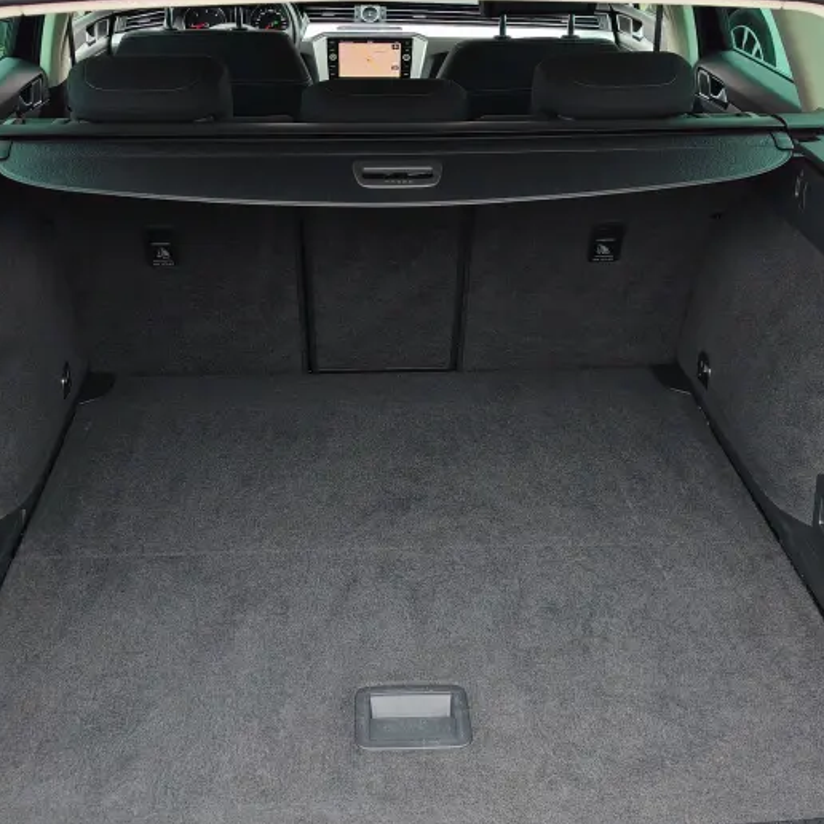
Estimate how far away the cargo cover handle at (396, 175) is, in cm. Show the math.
Opposite edges: (353, 175), (441, 176)
True size ~ 12.0 cm
Apparent size = sqrt((441 - 353)**2 + (176 - 175)**2) = 88 px
Focal length ~ 1290 px
Distance from the camera = focal length * true size / apparent size = 1290 * 12.0 / 88 = 175.9 cm
